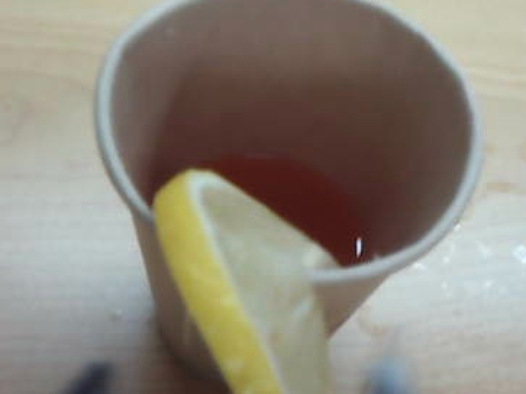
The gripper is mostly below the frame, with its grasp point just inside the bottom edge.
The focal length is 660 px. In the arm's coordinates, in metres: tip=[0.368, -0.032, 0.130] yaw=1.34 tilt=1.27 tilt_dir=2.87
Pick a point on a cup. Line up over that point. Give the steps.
Cup: at (305, 73)
Going straight down, the gripper lands at: (237, 389)
Gap right in the picture ≈ 0.011 m
Gap up in the picture ≈ 0.087 m
Picture right, in the arm's axes = (cos(yaw), sin(yaw)) = (cos(1.34), sin(1.34)) = (0.229, 0.973)
Picture up, in the arm's axes = (-sin(yaw), cos(yaw)) = (-0.973, 0.229)
Move = gap right × picture right + gap up × picture up = 0.011 × (0.229, 0.973) + 0.087 × (-0.973, 0.229) = (-0.082, 0.031) m
New position = tip + move = (0.368, -0.032) + (-0.082, 0.031) = (0.286, -0.001) m
Length of the move = √((-0.082)² + 0.031²) = 0.088 m
Lined up already (within 0.02 m)? 0.088 ≥ 0.02, so no
